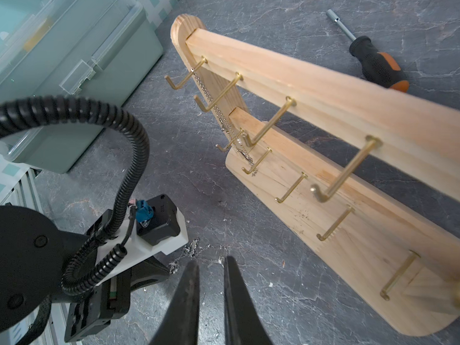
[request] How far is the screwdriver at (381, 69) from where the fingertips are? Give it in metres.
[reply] About 0.299 metres straight-line.
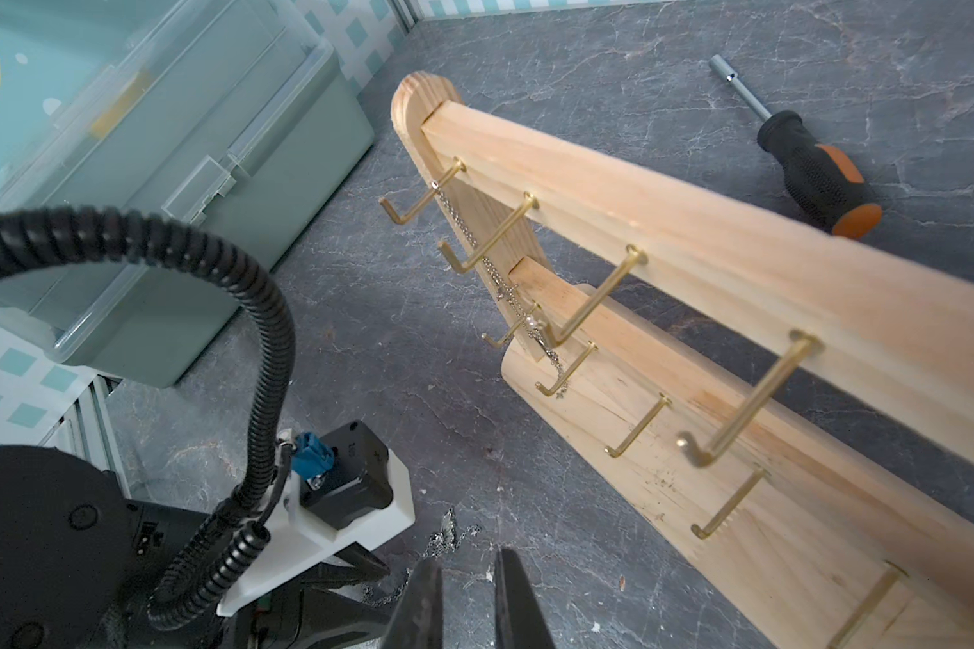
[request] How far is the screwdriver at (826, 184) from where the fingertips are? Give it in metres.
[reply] About 0.297 metres straight-line.
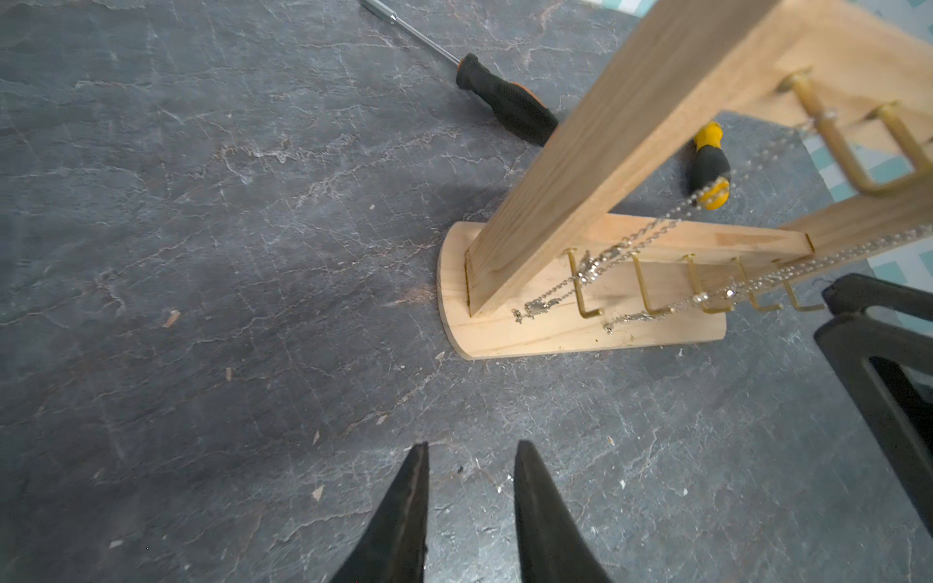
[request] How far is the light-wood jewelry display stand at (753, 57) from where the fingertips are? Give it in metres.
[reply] About 0.112 metres straight-line.
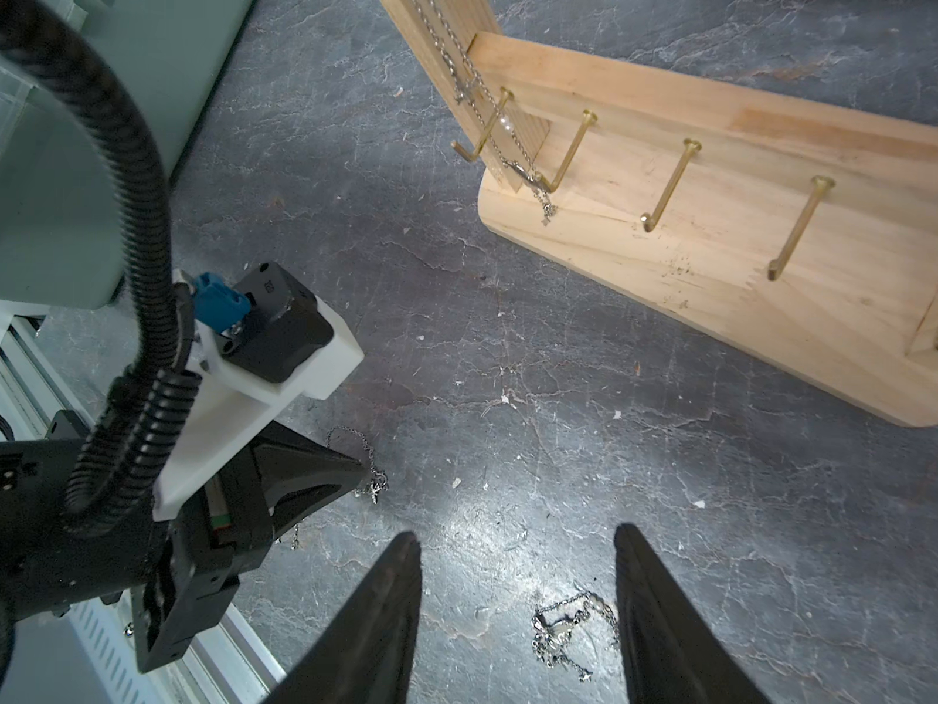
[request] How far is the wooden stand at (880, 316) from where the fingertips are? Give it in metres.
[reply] About 0.186 metres straight-line.
